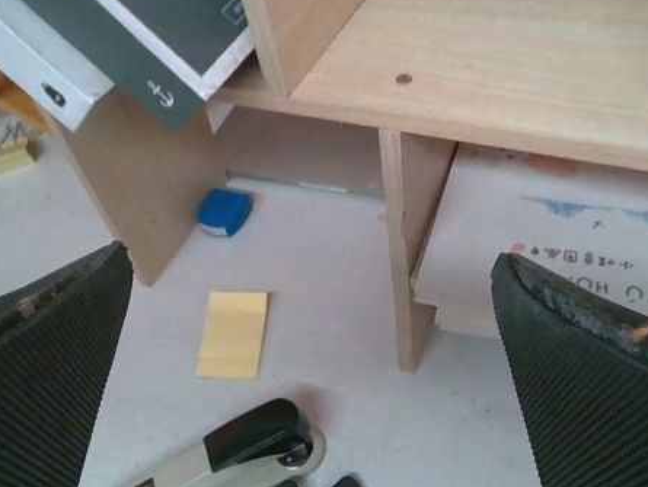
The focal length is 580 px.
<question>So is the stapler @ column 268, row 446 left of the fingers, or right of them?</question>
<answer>Left</answer>
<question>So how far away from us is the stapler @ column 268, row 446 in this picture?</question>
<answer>364 mm</answer>
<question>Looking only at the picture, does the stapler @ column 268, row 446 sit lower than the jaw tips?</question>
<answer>Yes</answer>
